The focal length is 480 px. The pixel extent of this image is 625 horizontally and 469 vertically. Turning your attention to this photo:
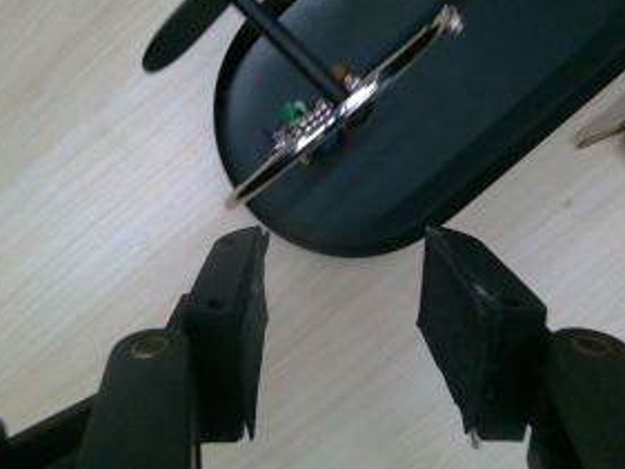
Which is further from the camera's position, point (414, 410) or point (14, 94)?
point (414, 410)

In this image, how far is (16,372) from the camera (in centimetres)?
29.7

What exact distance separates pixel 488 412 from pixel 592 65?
28.1 centimetres

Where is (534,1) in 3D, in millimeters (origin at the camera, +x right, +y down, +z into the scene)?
(127, -134, 279)

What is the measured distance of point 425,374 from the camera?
1.026 ft

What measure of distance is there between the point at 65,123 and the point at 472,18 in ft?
0.796

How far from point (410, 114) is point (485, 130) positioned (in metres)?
0.047

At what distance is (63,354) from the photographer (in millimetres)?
297

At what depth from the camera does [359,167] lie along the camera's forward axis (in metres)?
0.289

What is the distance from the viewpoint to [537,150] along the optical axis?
11.61 inches

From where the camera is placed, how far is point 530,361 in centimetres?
7.4

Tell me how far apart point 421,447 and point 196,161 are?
0.771 ft

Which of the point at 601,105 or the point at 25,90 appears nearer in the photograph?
the point at 25,90

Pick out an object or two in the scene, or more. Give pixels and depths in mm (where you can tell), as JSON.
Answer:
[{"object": "key ring", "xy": [350, 103]}, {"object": "tray", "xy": [519, 114], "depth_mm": 290}]

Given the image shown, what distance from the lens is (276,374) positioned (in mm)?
307

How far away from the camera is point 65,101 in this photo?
0.274 meters

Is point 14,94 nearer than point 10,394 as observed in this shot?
Yes

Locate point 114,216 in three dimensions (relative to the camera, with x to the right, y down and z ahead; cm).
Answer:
(-11.9, -1.1, 28.6)
